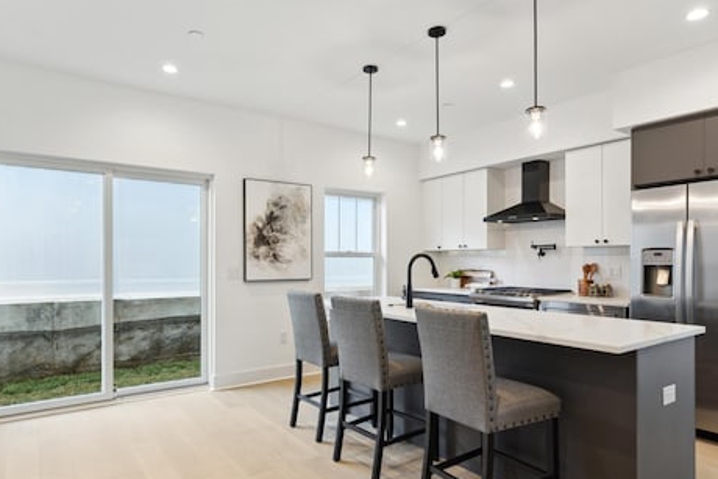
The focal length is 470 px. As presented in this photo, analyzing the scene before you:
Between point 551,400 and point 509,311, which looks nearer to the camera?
point 551,400

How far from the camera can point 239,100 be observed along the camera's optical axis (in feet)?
14.8

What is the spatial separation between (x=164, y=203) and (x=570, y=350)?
371 centimetres

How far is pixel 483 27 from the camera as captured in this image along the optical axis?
3.08 m

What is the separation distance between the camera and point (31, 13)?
293 centimetres

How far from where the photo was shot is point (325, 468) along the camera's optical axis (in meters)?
2.77

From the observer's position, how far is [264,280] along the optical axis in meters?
4.77

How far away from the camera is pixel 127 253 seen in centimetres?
422

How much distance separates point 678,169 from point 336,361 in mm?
2835

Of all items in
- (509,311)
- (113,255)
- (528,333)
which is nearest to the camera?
(528,333)

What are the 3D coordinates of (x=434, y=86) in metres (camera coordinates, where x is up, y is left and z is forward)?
(1.31, -0.65, 4.12)

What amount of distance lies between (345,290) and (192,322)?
5.85 ft

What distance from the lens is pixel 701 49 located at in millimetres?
3313

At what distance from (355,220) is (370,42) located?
265 cm

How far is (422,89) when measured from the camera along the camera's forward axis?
421 centimetres

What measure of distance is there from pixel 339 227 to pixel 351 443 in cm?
287

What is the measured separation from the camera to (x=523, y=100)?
448 cm

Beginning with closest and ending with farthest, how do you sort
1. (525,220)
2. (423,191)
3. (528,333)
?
(528,333) → (525,220) → (423,191)

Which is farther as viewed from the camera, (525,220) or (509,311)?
(525,220)

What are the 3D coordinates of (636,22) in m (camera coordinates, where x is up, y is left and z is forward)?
(1.35, -1.73, 3.01)

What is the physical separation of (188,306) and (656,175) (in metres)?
4.17

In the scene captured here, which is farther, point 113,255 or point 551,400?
point 113,255

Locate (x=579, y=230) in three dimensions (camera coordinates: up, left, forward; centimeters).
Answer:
(8, -207, 443)
